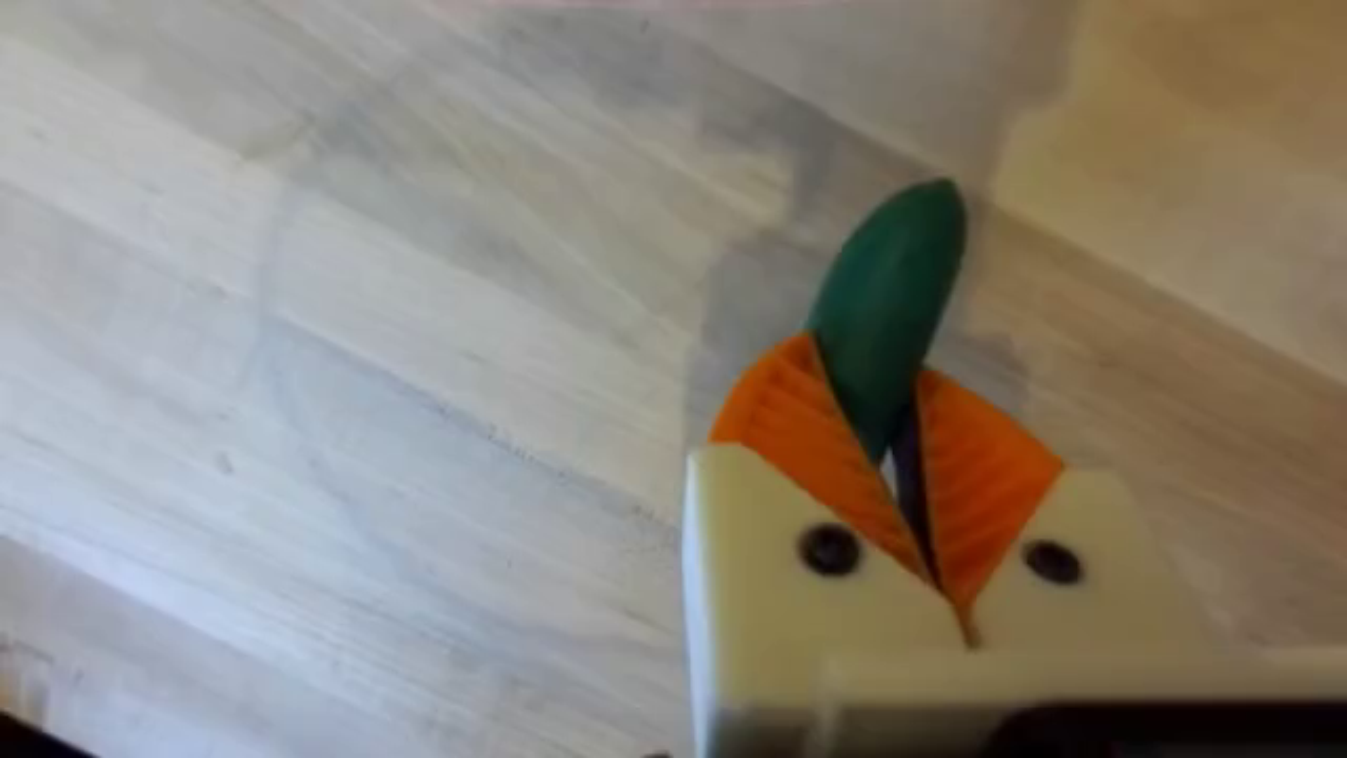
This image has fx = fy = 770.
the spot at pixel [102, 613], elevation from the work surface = 0 mm.
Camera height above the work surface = 258 mm.
